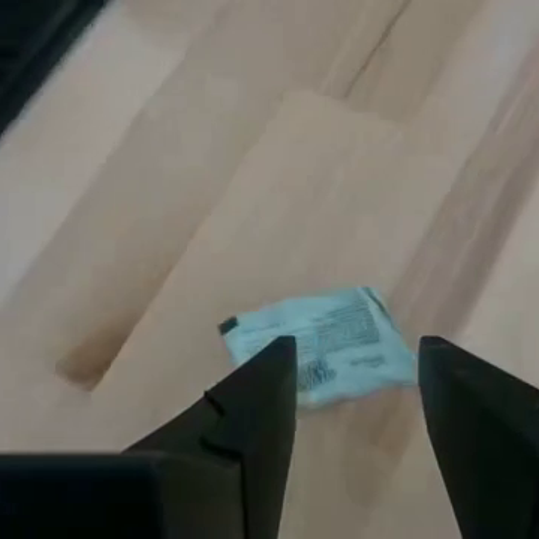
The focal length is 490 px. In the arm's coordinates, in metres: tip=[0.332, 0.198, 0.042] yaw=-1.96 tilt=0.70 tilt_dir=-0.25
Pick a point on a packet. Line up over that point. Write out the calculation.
Packet: pixel (322, 348)
Going straight down, the gripper lands at: (359, 378)
Error right in the image ≈ -0.011 m
Error up in the image ≈ 0.009 m
Image right, in the arm's axes = (cos(yaw), sin(yaw)) = (cos(-1.96), sin(-1.96)) = (-0.379, -0.925)
Image up, in the arm's axes = (-sin(yaw), cos(yaw)) = (0.925, -0.379)
Move = error right · image right + error up · image up = -0.011 · (-0.379, -0.925) + 0.009 · (0.925, -0.379) = (0.012, 0.007) m
Target = tip + move = (0.332, 0.198) + (0.012, 0.007) = (0.344, 0.205) m
Length of the move = √(0.012² + 0.007²) = 0.014 m
Lined up before the move (within 0.02 m)? 0.014 < 0.02, so yes
